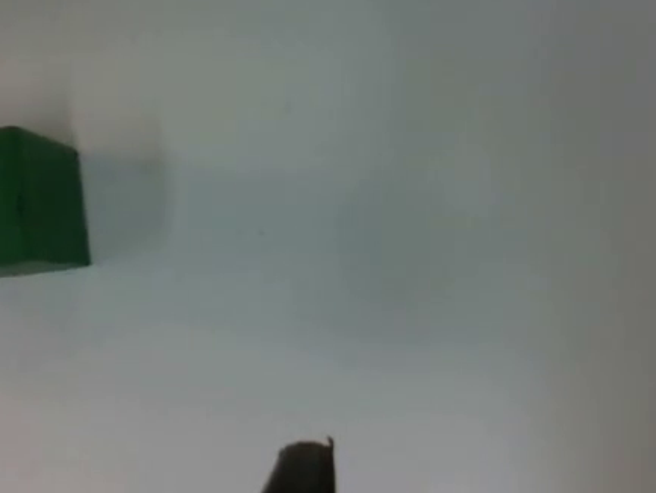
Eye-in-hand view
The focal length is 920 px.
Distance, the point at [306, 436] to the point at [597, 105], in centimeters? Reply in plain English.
A string stretched from the point at [306, 436] to the point at [597, 105] would measure 16.5 centimeters.
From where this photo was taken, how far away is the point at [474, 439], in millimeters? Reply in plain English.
The point at [474, 439] lies at roughly 342 millimeters from the camera.
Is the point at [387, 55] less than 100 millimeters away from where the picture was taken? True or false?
false
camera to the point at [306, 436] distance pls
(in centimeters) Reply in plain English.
Along the camera's viewing axis, the point at [306, 436] is 35.3 centimeters out.
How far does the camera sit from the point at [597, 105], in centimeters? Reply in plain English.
In camera coordinates, the point at [597, 105] has a depth of 34.4 centimeters.
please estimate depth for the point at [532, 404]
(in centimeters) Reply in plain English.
Along the camera's viewing axis, the point at [532, 404] is 33.9 centimeters out.
